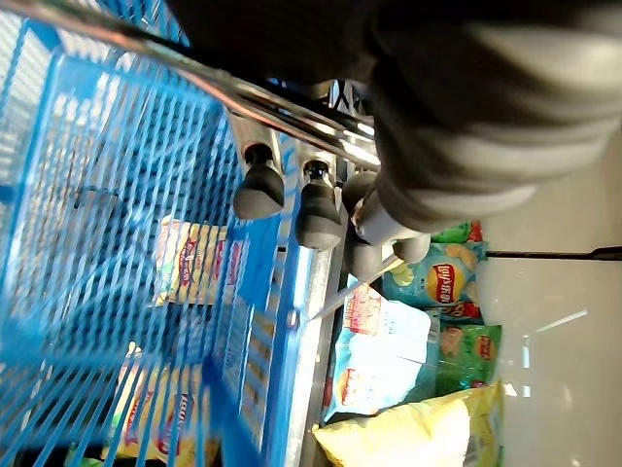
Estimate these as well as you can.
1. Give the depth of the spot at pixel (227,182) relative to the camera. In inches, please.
Roughly 15.7 in
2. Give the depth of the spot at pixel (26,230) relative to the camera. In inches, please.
Roughly 12.4 in
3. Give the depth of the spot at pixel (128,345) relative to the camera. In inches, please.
Roughly 14.2 in
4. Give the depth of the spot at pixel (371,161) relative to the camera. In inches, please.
Roughly 4.3 in
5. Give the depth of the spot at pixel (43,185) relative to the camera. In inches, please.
Roughly 12.7 in
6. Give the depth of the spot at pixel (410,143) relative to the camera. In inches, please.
Roughly 2.4 in
